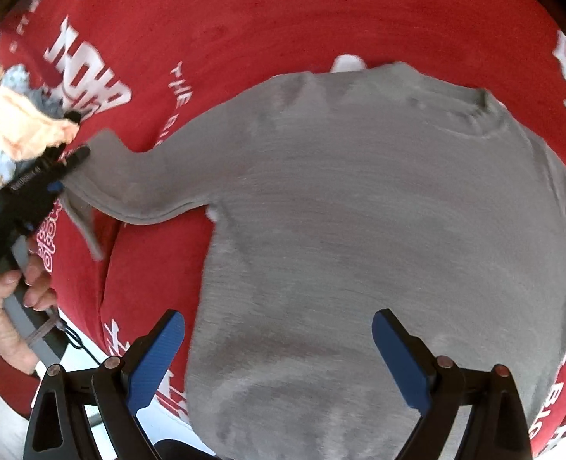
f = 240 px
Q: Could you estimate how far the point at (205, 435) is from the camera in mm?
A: About 171 mm.
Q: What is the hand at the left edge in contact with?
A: The hand is on a black handheld device.
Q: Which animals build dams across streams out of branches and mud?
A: Beavers build dams out of branches and mud.
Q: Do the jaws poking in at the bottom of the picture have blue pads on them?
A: Yes, the black jaws have blue pads on their inner sides.
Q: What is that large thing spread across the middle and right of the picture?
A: It is a grey long-sleeved top.
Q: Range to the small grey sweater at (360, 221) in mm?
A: About 172 mm.
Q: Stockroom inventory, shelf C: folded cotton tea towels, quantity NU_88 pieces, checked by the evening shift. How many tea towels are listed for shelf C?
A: NU_88 pieces
